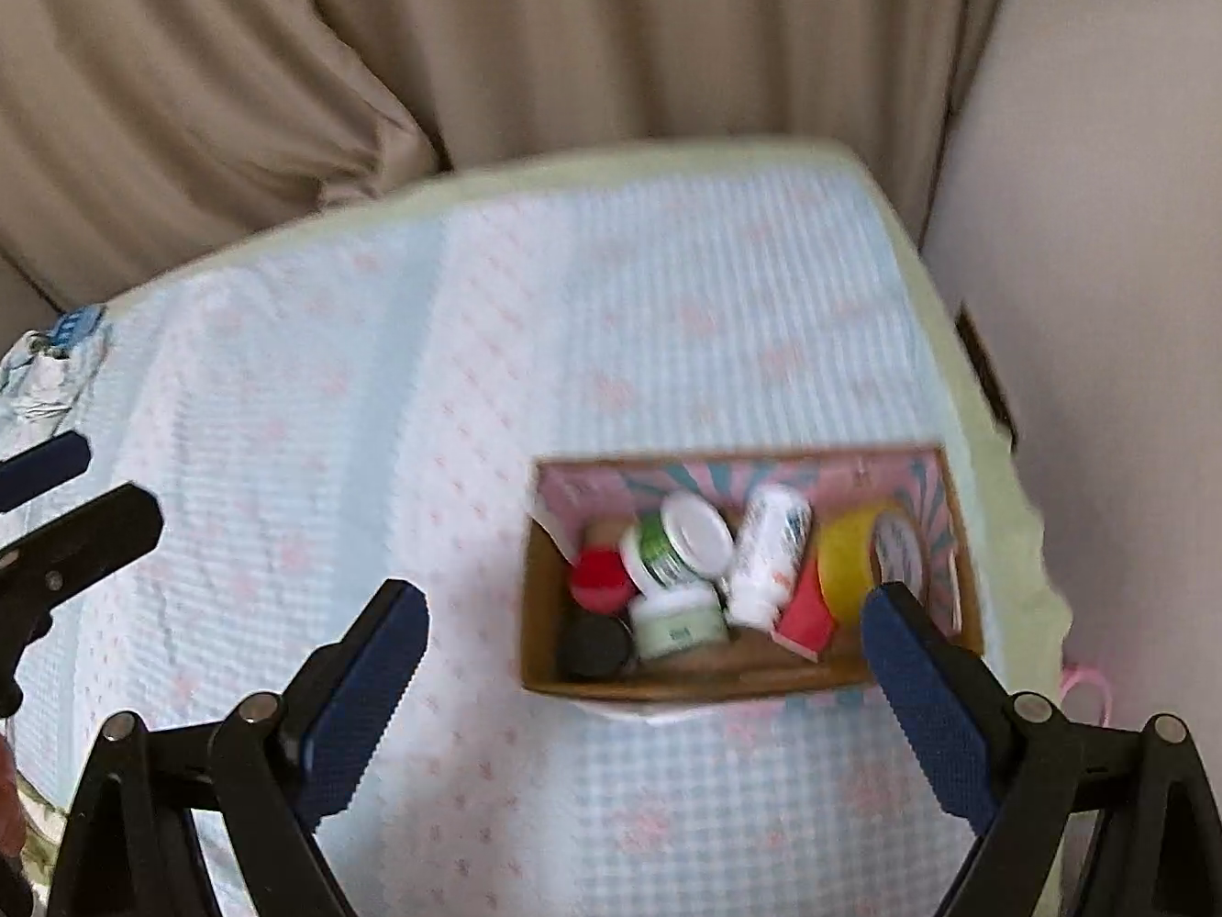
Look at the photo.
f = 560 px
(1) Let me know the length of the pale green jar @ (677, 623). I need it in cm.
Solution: ~6.7 centimeters.
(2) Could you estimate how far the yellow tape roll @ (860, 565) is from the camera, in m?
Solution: ~0.363 meters.
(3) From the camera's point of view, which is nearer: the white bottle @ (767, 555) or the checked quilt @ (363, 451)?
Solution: The white bottle.
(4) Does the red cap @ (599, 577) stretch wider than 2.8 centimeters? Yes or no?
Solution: Yes.
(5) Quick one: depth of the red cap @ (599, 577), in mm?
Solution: ~424 millimeters.
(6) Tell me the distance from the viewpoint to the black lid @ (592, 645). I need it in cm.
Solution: ~39.5 centimeters.
